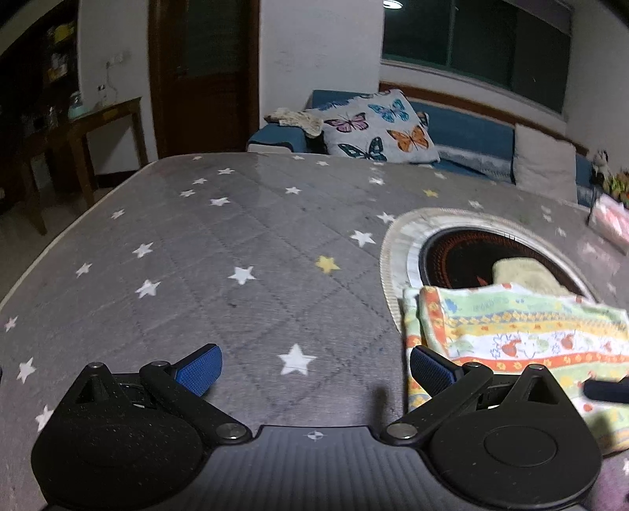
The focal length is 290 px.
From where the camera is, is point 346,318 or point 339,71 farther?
point 339,71

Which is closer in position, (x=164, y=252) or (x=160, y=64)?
(x=164, y=252)

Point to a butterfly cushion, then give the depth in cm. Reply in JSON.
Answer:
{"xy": [377, 130], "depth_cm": 135.1}

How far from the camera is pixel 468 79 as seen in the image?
1809mm

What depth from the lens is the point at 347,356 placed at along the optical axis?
0.632 ft

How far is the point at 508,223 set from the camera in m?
0.371

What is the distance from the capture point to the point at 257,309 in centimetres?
22.3

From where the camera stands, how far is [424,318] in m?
0.205

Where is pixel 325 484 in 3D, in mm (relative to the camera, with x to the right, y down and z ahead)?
(1, 37, 42)

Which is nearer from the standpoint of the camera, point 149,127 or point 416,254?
point 416,254

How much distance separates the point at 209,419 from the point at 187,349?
14.4 centimetres

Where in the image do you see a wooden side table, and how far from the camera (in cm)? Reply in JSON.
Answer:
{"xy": [102, 117], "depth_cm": 132.1}

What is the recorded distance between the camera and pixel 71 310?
7.98 inches

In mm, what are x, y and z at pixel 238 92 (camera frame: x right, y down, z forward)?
(-561, -1314, 1747)

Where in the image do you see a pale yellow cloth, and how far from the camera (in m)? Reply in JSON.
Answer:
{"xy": [523, 271], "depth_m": 0.267}

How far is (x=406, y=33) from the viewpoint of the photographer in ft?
5.782

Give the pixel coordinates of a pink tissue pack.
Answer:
[609,219]

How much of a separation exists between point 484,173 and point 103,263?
202.1 cm

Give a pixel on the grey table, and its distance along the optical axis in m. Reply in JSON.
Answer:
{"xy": [216, 256], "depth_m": 0.272}

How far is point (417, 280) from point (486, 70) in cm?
287.1

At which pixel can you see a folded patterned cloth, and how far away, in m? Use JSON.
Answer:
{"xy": [511, 334], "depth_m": 0.189}

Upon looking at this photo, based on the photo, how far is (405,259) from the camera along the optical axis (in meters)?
0.284

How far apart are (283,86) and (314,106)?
29.4 cm
